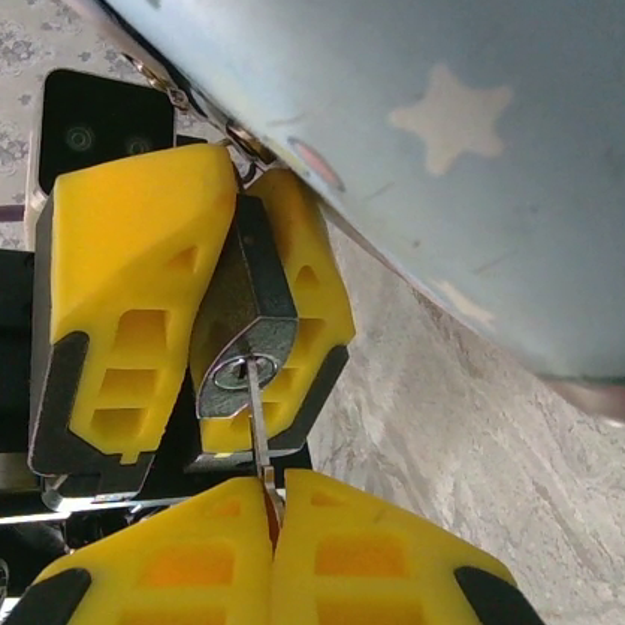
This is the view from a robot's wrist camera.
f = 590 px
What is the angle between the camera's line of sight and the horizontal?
14 deg.

